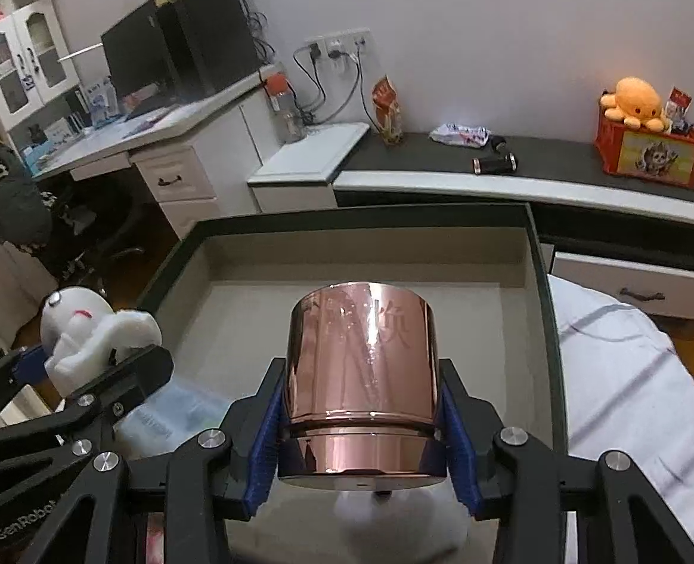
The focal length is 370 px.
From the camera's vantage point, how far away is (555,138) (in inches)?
39.90

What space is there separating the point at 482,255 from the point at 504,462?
211 millimetres

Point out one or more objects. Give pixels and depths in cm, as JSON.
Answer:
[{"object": "shiny rose-gold cup", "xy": [363, 376], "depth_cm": 8.9}, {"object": "white striped cloth", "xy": [647, 406], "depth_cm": 15.8}, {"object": "box", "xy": [361, 214], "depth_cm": 27.3}, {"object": "astronaut", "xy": [86, 328], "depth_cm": 11.7}]

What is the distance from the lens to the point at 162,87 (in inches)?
52.56

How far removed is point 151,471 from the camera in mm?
68

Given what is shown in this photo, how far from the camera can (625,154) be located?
0.757 meters

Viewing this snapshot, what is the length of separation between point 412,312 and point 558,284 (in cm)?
20.4

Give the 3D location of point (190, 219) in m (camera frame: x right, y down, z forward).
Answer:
(-0.530, -0.209, 1.153)

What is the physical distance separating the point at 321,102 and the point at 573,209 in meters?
0.943

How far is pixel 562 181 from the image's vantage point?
0.839 m

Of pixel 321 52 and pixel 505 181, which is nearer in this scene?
pixel 505 181

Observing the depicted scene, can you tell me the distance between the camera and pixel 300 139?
1283 millimetres

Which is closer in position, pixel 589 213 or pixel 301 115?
pixel 589 213

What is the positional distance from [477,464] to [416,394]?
0.025 meters

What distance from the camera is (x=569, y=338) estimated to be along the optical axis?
0.211 m

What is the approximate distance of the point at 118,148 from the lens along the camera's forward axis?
101.8 cm

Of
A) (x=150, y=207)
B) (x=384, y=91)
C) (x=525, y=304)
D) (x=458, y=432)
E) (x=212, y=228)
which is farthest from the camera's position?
(x=150, y=207)

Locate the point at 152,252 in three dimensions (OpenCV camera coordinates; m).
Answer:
(-1.080, -0.162, 1.842)
